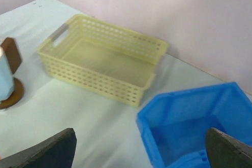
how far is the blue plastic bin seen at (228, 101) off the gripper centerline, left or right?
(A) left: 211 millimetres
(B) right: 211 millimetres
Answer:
B
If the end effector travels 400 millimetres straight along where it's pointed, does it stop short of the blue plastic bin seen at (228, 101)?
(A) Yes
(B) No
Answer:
B
